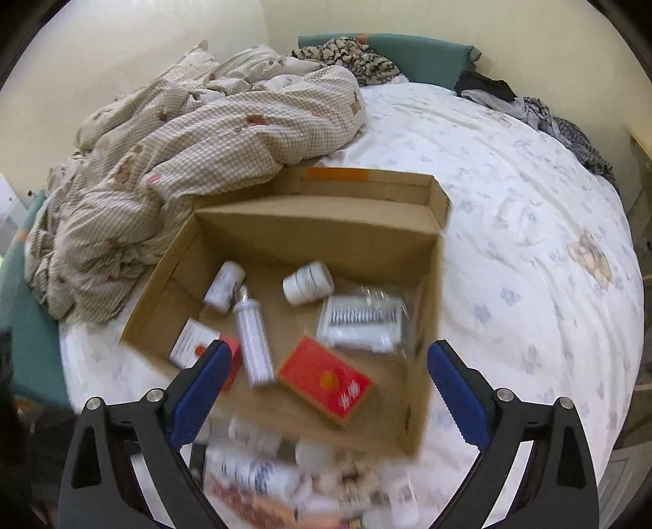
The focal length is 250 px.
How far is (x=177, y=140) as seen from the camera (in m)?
0.273

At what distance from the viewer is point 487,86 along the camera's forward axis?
1.753ft

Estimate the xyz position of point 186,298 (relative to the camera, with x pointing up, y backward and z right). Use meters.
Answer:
(-0.035, -0.282, -0.180)

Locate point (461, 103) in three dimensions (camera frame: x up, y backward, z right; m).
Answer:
(0.550, -0.600, 0.439)

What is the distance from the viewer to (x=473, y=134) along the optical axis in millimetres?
478

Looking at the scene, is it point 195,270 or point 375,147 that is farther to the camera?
point 375,147

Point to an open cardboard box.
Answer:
(428, 261)

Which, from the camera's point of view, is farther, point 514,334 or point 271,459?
point 514,334

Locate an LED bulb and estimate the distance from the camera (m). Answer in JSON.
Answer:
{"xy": [253, 342], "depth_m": 0.249}

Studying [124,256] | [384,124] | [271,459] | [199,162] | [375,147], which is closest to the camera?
[271,459]

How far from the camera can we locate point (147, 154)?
0.886 feet

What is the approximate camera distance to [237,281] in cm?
30.8

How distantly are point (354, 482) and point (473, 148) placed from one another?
24.10 inches

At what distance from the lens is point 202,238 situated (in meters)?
0.296

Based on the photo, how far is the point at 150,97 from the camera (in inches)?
12.87

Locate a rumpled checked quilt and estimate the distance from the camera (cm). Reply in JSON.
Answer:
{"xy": [196, 163], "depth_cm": 26.5}

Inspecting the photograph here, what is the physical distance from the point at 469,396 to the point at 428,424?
181 millimetres

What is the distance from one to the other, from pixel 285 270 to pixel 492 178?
41.2 centimetres

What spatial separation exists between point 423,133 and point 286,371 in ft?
1.833

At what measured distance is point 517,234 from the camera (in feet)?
0.983

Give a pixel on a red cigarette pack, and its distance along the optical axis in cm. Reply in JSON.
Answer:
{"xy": [326, 377], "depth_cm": 22.0}
